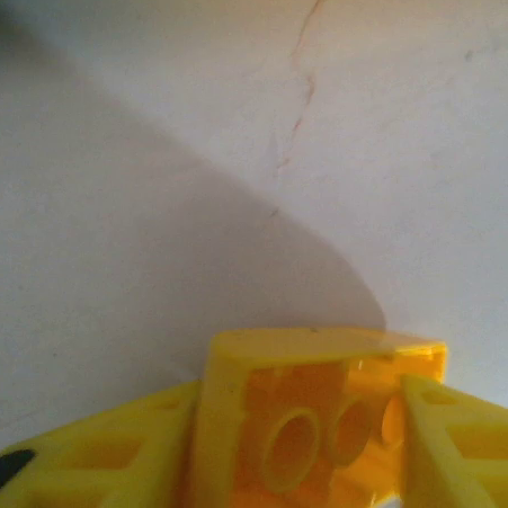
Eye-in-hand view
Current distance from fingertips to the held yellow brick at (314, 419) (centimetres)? 1.7cm
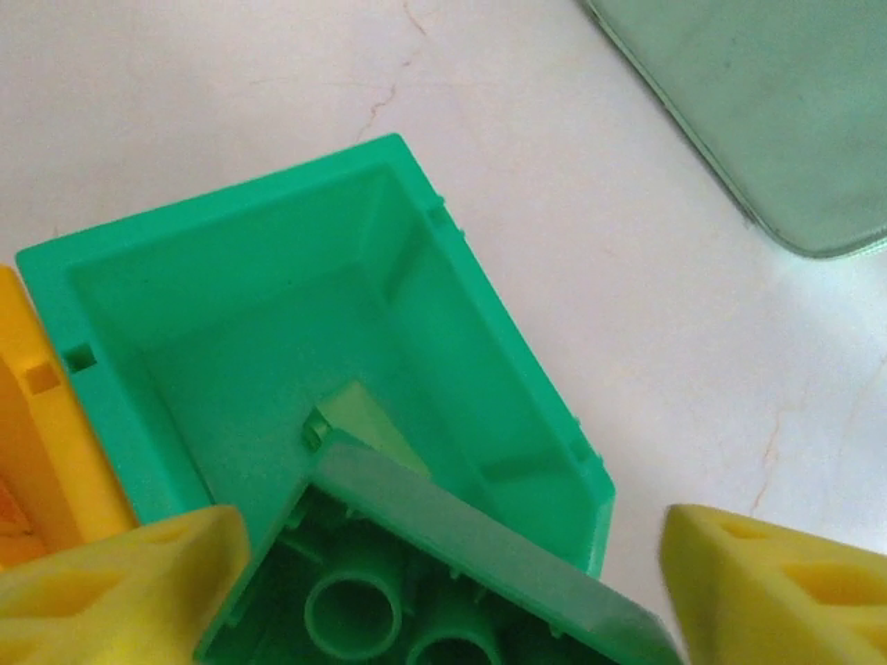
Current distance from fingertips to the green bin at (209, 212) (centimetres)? 12.2cm
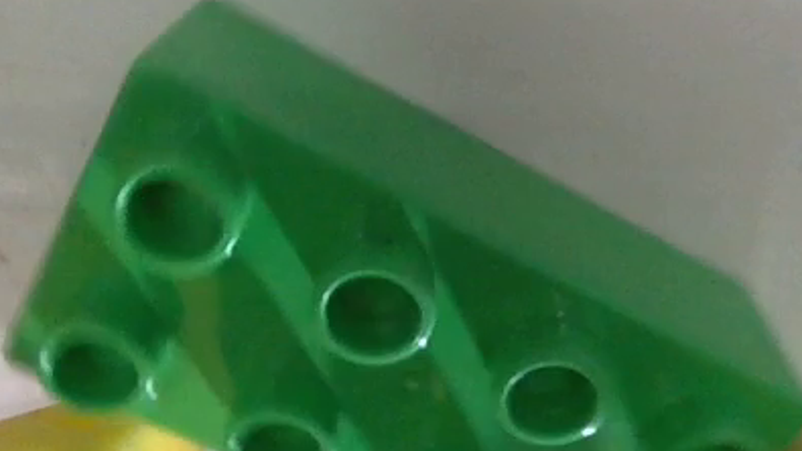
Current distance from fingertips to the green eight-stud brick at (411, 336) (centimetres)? 3.6cm
